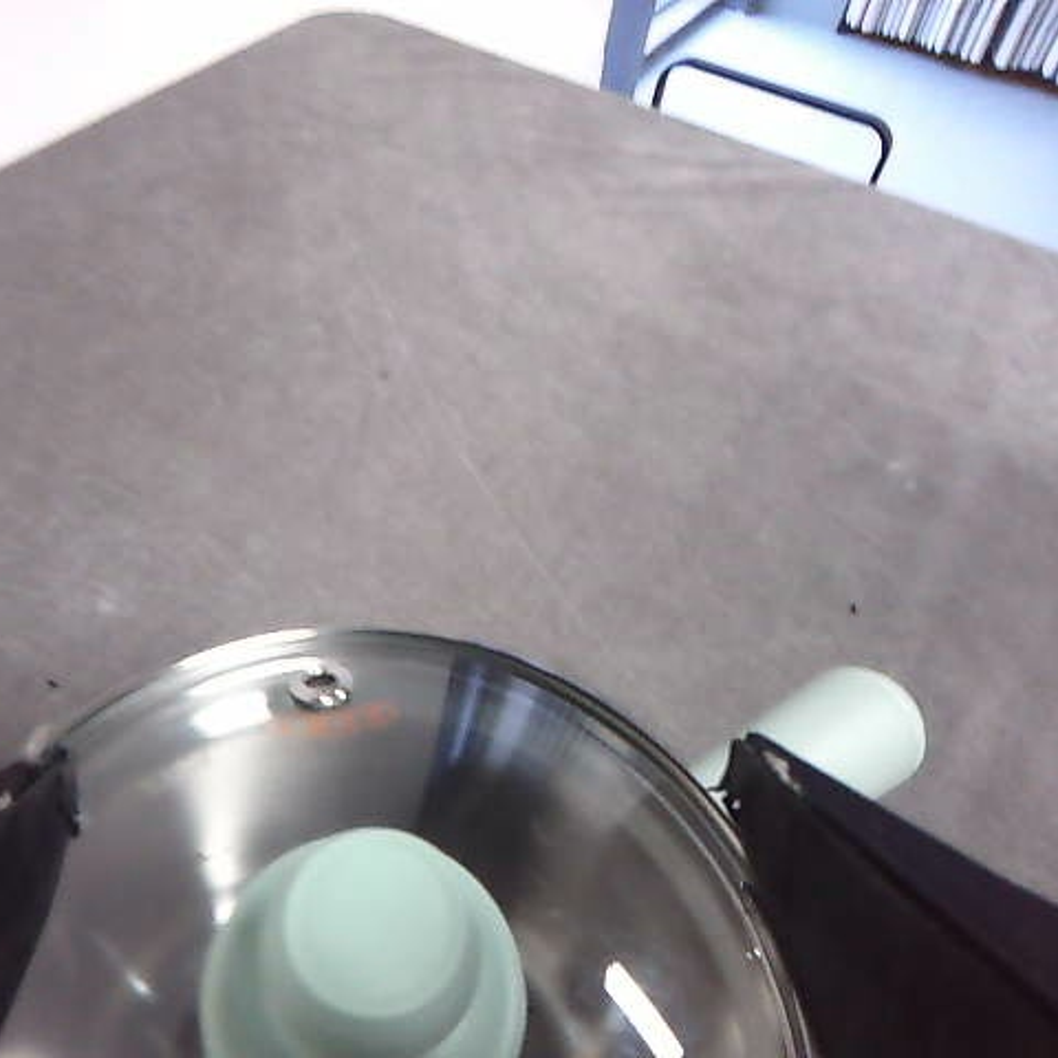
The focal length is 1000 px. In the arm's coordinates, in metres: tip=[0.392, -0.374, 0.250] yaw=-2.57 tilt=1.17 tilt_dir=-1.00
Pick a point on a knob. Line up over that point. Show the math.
Knob: pixel (362, 953)
Going straight down, the gripper lands at: (408, 877)
Gap right in the image: about -0.006 m
Gap up in the image: about -0.011 m
Image right, in the arm's axes = (cos(yaw), sin(yaw)) = (cos(-2.57), sin(-2.57)) = (-0.841, -0.541)
Image up, in the arm's axes = (-sin(yaw), cos(yaw)) = (0.541, -0.841)
Move = gap right * image right + gap up * image up = -0.006 * (-0.841, -0.541) + (-0.011) * (0.541, -0.841) = (-0.001, 0.012) m
Target = tip + move = (0.392, -0.374) + (-0.001, 0.012) = (0.391, -0.362) m
Distance to move = sqrt((-0.001)^2 + 0.012^2) = 0.012 m
Lined up before the move (within 0.02 m)? 0.012 < 0.02, so yes
